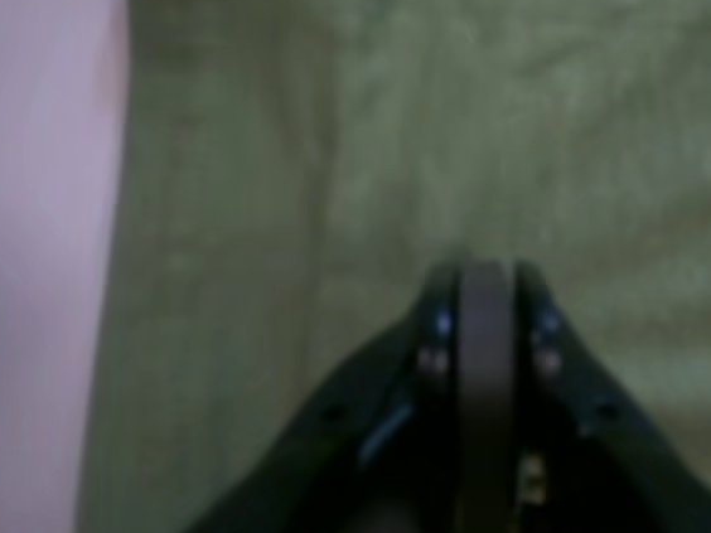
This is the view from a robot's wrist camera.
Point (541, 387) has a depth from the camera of 9 centimeters.
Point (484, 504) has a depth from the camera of 10 centimeters.
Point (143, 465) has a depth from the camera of 14 centimeters.
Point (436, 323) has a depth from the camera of 10 centimeters.
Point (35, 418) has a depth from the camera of 14 centimeters.
